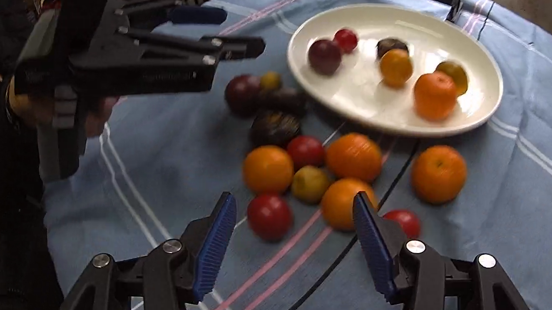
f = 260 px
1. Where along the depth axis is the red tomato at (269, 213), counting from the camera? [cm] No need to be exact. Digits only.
16
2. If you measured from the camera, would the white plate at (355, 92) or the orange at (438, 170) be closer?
orange
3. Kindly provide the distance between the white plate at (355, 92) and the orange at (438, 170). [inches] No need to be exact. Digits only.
5
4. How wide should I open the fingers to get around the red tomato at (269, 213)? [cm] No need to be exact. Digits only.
3
